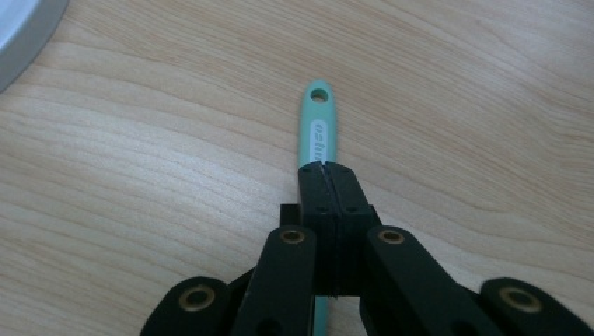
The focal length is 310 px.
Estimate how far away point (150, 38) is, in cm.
14.0
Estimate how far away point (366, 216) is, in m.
0.075
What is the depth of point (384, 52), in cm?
14.6
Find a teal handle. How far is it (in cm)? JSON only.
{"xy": [318, 107], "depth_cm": 12.8}
